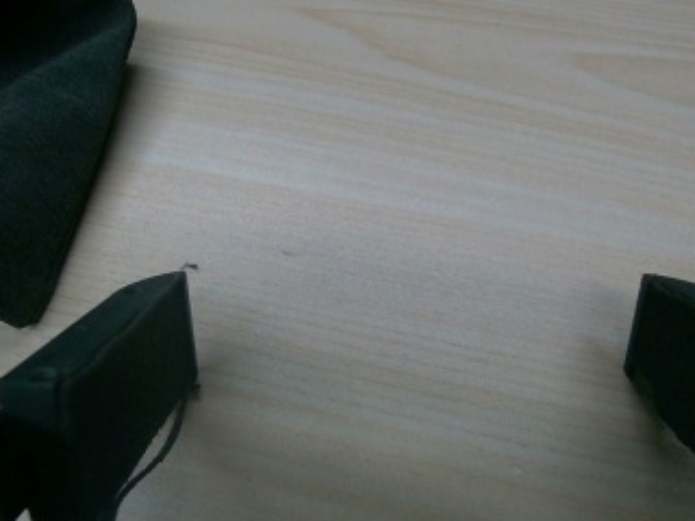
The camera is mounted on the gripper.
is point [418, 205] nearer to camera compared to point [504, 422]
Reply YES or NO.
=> NO
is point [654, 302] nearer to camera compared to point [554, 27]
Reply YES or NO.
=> YES
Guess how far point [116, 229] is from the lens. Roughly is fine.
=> 13 cm
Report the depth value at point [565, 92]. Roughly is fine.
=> 15 cm
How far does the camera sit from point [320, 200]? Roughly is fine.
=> 14 cm
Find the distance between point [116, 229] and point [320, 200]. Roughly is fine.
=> 6 cm
